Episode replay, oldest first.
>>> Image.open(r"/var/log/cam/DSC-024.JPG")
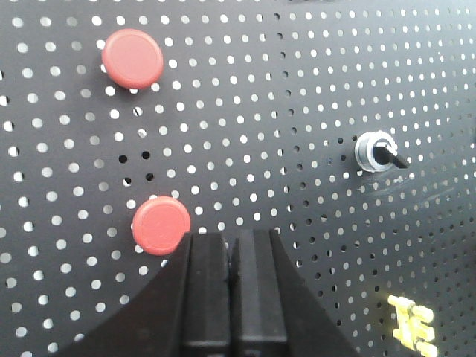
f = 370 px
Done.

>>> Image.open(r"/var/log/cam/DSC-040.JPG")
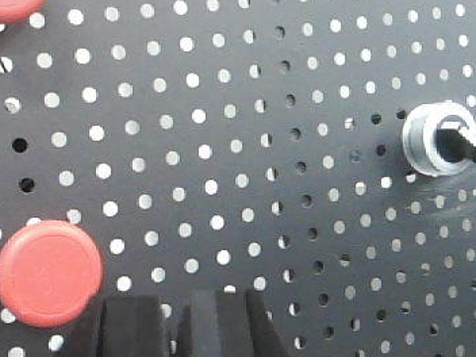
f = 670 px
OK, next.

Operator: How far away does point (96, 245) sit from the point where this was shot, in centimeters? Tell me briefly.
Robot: The depth at point (96, 245) is 26.5 centimeters.
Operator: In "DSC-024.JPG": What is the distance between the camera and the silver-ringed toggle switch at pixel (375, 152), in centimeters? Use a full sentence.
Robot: The estimated depth of the silver-ringed toggle switch at pixel (375, 152) from the camera is 32.9 centimeters.
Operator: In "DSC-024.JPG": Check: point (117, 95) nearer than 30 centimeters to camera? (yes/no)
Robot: Yes.
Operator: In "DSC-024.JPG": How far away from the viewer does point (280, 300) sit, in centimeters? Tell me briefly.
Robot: In camera coordinates, point (280, 300) has a depth of 8.1 centimeters.
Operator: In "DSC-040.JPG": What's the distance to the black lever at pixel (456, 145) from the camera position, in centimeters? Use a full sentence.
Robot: From where the picture was taken, the black lever at pixel (456, 145) is about 34.1 centimeters away.
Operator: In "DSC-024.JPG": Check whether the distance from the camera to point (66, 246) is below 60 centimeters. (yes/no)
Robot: Yes.
